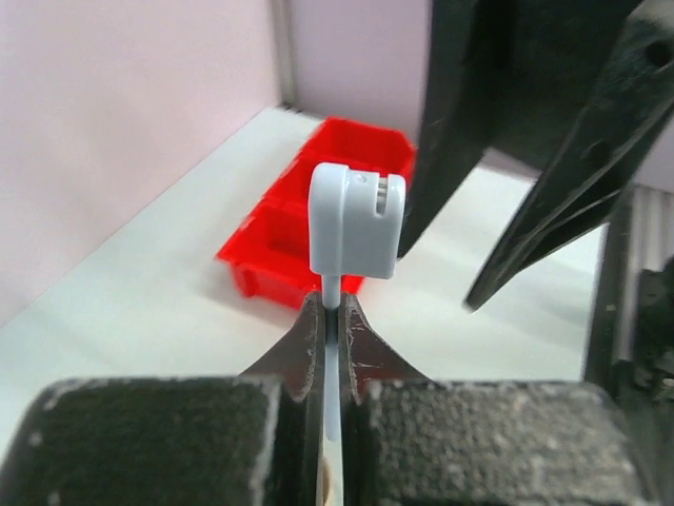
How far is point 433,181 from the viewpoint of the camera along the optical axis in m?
0.188

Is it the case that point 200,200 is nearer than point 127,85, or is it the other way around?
point 127,85

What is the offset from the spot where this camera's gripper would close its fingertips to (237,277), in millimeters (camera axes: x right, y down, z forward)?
(-132, 10, 384)

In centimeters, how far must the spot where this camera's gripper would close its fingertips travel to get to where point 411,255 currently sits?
50.3

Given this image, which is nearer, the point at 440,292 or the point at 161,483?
the point at 161,483

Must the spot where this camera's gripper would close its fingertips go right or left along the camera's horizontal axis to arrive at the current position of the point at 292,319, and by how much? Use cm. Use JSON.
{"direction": "left", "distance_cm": 6.4}

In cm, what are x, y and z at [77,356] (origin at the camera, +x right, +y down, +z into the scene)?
(-34.0, 13.0, 52.6)

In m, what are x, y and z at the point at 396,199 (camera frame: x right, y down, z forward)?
(0.012, -0.013, 0.092)

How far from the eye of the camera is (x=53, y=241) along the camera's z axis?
56.7cm

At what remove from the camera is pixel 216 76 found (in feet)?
2.415

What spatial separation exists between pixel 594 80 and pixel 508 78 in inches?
1.39

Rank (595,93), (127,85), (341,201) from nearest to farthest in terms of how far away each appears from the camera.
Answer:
(341,201) < (595,93) < (127,85)

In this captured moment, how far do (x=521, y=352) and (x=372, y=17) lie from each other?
2.056ft

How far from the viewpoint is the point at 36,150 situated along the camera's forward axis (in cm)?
50.7

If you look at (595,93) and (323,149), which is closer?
(595,93)

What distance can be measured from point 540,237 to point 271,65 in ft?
2.719

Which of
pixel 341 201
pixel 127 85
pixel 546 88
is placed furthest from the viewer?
pixel 127 85

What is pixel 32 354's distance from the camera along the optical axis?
20.74 inches

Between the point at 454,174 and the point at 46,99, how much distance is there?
534mm

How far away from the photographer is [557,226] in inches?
6.88

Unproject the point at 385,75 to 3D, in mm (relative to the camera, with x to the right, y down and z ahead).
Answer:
(90, -357, 809)

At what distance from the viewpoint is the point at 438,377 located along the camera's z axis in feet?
1.667

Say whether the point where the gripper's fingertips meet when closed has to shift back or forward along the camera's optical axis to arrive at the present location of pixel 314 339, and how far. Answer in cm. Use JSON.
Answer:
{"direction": "back", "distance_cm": 4.6}

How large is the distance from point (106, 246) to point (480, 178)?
25.91 inches

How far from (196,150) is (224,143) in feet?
0.306

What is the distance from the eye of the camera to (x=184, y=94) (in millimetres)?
686

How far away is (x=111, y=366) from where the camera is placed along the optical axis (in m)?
0.517
